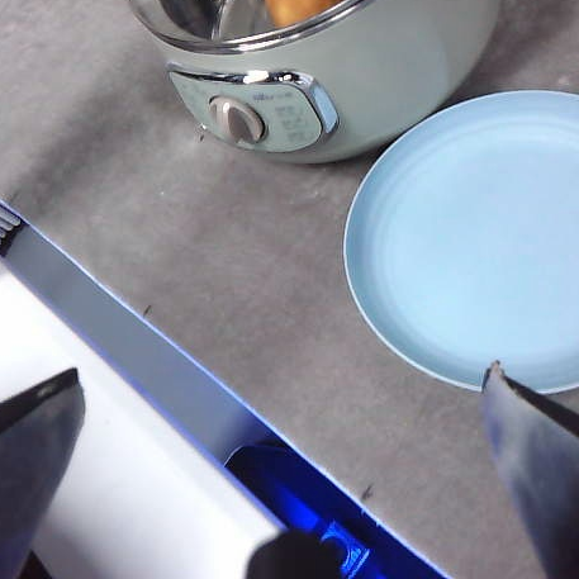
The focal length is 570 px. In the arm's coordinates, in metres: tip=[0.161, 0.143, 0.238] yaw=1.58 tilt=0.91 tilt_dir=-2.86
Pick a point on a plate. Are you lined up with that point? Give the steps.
Plate: pixel (512, 229)
Where the gripper would land if it went straight down: (413, 500)
Offset right in the picture ≈ 0.079 m
Offset up in the picture ≈ 0.157 m
Picture right, in the arm's axes = (cos(yaw), sin(yaw)) = (cos(1.58), sin(1.58)) = (-0.009, 1.000)
Picture up, in the arm's axes = (-sin(yaw), cos(yaw)) = (-1.000, -0.009)
Move = offset right × picture right + offset up × picture up = 0.079 × (-0.009, 1.000) + 0.157 × (-1.000, -0.009) = (-0.158, 0.078) m
Target = tip + move = (0.161, 0.143) + (-0.158, 0.078) = (0.003, 0.221) m
Distance to move = √((-0.158)² + 0.078²) = 0.176 m
Lined up (within 0.02 m)? 0.176 ≥ 0.02, so no
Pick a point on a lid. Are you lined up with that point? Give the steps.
Lid: pixel (212, 12)
Where the gripper would land if it went straight down: (413, 500)
Offset right in the picture ≈ -0.106 m
Offset up in the picture ≈ 0.338 m
Picture right, in the arm's axes = (cos(yaw), sin(yaw)) = (cos(1.58), sin(1.58)) = (-0.009, 1.000)
Picture up, in the arm's axes = (-sin(yaw), cos(yaw)) = (-1.000, -0.009)
Move = offset right × picture right + offset up × picture up = -0.106 × (-0.009, 1.000) + 0.338 × (-1.000, -0.009) = (-0.337, -0.109) m
Target = tip + move = (0.161, 0.143) + (-0.337, -0.109) = (-0.176, 0.034) m
Distance to move = √((-0.337)² + (-0.109)²) = 0.354 m
Lined up (within 0.02 m)? 0.354 ≥ 0.02, so no
